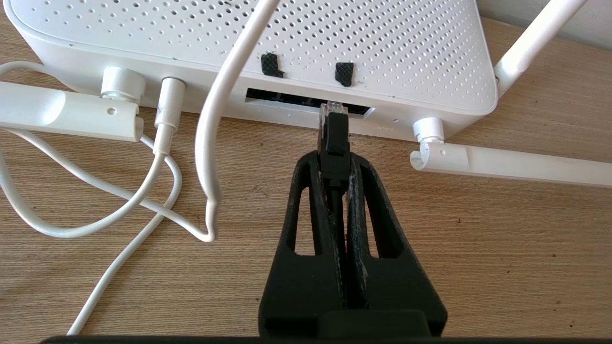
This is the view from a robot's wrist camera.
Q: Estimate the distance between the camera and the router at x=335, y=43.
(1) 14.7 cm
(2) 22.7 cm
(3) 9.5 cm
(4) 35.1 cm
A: (1) 14.7 cm
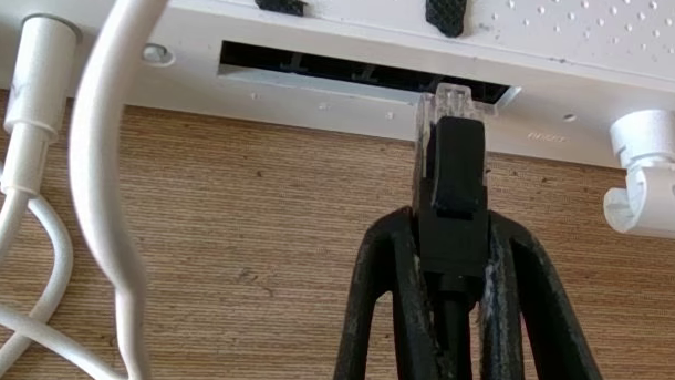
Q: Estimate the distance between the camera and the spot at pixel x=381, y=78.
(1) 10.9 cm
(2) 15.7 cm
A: (2) 15.7 cm
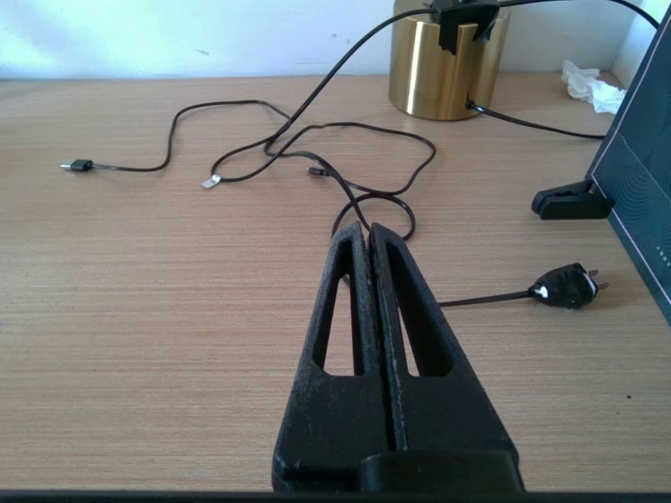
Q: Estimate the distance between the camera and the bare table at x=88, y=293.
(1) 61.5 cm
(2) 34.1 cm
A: (2) 34.1 cm
